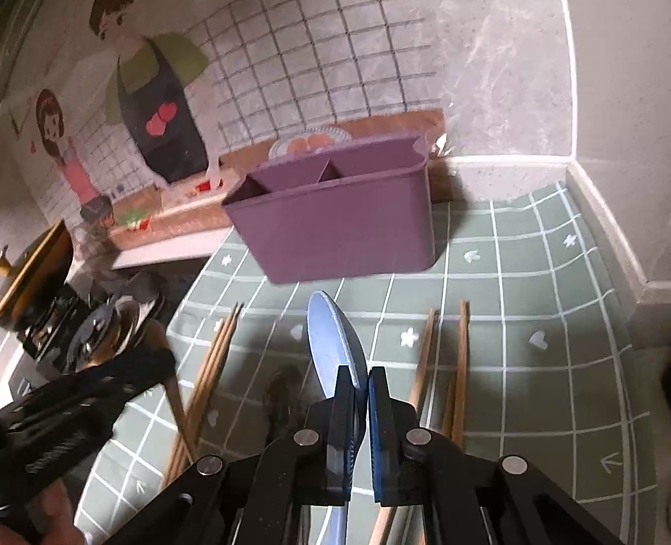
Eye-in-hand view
Query: What depth does the camera see the surface at (113, 442) at?
Result: 22.6 cm
Query: What's the depth of the surface at (465, 205) in this frame?
Result: 33.4 cm
Query: How far into the scene is the surface at (302, 285), counting from the camera?
Result: 32.4 cm
Query: What's the depth to the surface at (529, 383)?
Result: 17.1 cm
